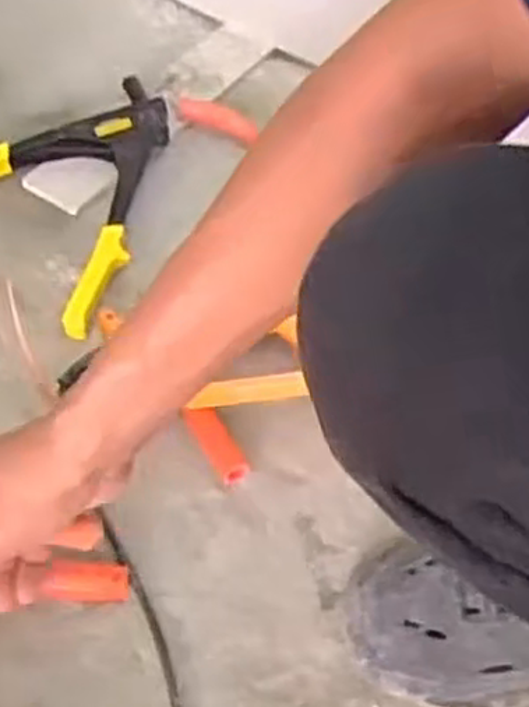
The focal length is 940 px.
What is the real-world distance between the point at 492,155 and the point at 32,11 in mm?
848

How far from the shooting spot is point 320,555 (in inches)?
25.95

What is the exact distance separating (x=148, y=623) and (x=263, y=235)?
312 millimetres

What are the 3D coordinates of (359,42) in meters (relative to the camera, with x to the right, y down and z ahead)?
(0.038, -0.124, 0.378)

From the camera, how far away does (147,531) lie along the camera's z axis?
64.5 centimetres

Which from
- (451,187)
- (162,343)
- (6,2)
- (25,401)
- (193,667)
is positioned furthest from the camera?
(6,2)

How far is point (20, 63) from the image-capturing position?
3.275 ft

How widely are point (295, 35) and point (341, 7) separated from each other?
0.274 ft

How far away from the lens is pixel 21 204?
84.3 centimetres

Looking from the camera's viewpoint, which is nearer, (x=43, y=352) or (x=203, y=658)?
(x=203, y=658)

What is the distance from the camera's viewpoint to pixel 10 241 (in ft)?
2.69

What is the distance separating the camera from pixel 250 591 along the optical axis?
63.9 centimetres

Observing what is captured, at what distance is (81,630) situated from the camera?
60.6 centimetres

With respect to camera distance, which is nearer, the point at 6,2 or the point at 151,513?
the point at 151,513

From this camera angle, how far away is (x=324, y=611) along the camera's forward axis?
633 millimetres

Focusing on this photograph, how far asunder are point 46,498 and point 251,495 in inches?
9.24

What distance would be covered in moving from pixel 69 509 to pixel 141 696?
176 millimetres

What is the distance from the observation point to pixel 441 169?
0.987 feet

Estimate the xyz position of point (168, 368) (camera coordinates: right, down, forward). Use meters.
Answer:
(-0.047, 0.007, 0.453)

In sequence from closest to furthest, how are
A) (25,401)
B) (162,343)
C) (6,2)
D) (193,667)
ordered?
(162,343), (193,667), (25,401), (6,2)

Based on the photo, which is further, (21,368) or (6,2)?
(6,2)

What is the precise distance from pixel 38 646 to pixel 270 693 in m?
0.15

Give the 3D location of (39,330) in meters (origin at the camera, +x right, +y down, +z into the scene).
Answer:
(-0.181, -0.018, 0.754)
